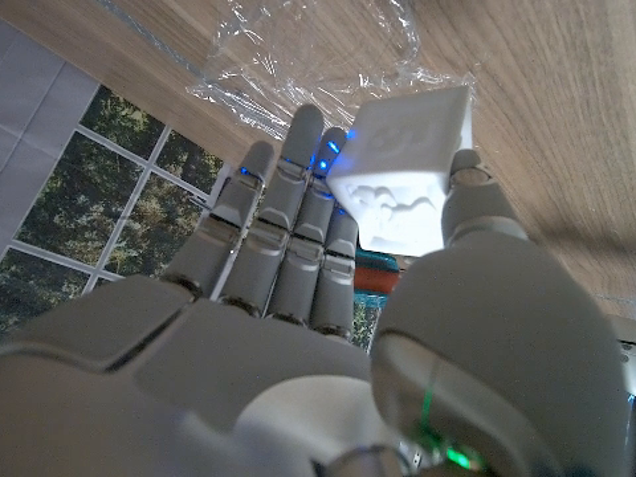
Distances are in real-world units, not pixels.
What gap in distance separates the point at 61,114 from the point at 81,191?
116 millimetres

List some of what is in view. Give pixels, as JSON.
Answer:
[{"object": "small box", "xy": [410, 167]}]

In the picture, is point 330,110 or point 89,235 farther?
point 89,235

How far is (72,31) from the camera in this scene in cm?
40.5

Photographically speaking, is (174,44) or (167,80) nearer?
(174,44)

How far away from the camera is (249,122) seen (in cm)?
43.1

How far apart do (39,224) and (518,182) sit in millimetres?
693

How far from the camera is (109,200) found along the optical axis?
544 mm

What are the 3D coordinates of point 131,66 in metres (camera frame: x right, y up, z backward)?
(-0.260, 0.221, -0.431)

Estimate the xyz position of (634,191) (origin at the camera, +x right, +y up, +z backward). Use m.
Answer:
(0.288, 0.039, -0.259)

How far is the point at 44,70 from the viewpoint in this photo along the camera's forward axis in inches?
19.42

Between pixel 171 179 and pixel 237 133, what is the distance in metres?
0.199

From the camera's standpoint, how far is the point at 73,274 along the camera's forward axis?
51.6 cm

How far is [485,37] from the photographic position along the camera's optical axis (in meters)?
0.195

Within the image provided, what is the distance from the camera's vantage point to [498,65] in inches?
8.20

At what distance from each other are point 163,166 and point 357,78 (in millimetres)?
461

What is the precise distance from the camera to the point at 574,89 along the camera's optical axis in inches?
7.89

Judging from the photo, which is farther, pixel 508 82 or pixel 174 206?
pixel 174 206
